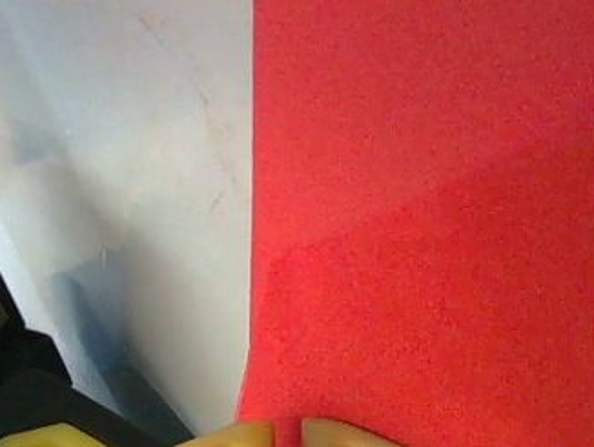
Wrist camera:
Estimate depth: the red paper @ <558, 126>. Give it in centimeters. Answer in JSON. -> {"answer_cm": 5.4}
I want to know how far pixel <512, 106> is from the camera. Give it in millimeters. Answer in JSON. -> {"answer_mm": 57}
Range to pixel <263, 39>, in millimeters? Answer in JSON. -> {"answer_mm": 81}
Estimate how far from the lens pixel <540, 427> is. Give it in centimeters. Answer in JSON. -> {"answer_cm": 6.8}
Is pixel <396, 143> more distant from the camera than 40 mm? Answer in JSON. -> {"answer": true}
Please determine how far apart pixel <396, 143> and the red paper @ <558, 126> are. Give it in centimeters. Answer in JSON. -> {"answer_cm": 1.8}
